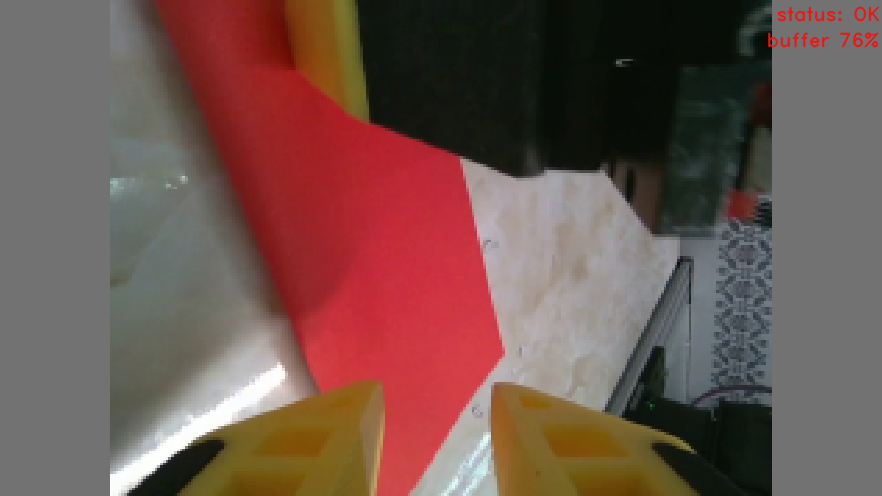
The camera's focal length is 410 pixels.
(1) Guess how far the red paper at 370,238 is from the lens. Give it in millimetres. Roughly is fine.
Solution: 134
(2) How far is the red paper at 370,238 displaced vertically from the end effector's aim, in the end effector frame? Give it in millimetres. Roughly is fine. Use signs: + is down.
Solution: -17
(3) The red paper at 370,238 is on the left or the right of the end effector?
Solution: left
